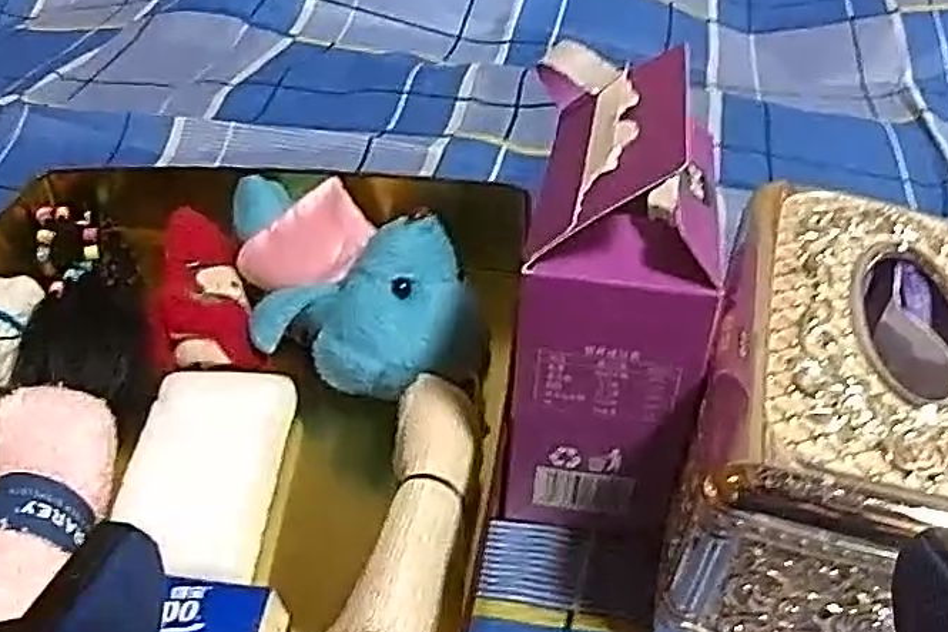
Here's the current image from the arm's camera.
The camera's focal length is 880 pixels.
Prompt: If the white foam block seen at (204, 467) and the pink fuzzy sock seen at (53, 434) were accidentally swapped, on which side of the white foam block seen at (204, 467) would the pink fuzzy sock seen at (53, 434) then be, right or left?
Response: right

Prompt: In a horizontally flipped print of this photo, which half, right or left, should you tell a friend to check for the white foam block seen at (204, 467)?
Response: right

Prompt: Which side of the frame should the arm head for if it wants to avoid the pink fuzzy sock seen at (53, 434): right or left?
Response: right

